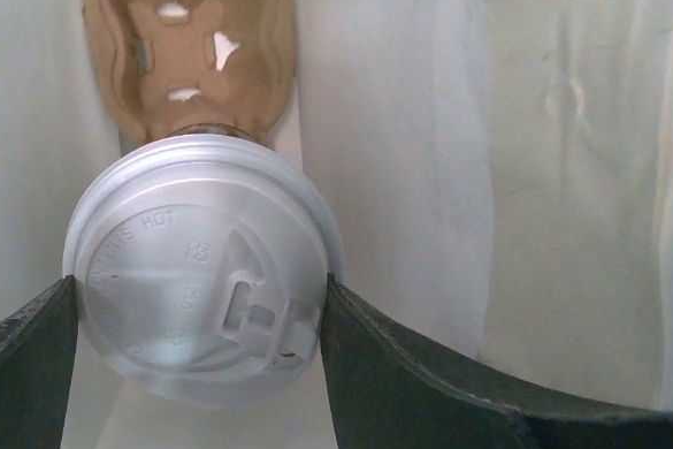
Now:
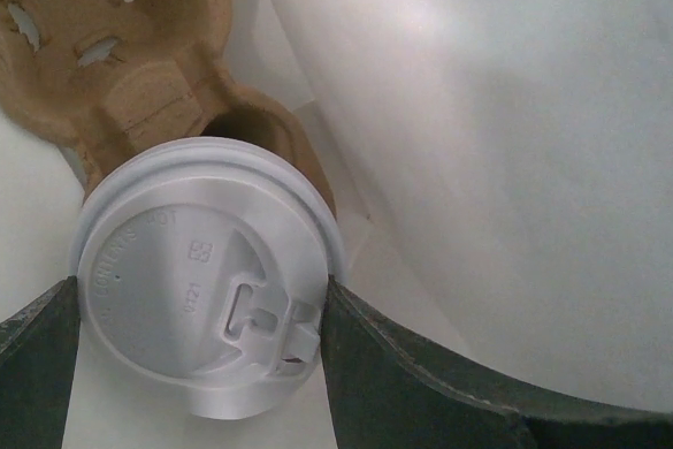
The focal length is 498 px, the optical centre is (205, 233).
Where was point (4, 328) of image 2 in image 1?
on the gripper
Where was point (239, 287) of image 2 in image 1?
moved
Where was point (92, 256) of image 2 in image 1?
moved
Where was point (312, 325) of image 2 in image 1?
moved
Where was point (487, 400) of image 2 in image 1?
on the gripper
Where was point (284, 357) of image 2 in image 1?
moved
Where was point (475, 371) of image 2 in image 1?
on the gripper
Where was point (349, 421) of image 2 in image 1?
on the gripper
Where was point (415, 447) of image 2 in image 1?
on the gripper
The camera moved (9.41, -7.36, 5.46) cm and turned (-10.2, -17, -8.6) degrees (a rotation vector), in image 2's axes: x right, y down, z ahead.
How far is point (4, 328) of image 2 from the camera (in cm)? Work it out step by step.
Match in image 1: it moves with the camera, so can't triangulate
Depth ≈ 10.4 cm
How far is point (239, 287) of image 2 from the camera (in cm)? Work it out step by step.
Match in image 1: it moved, so can't triangulate
Depth ≈ 14.0 cm
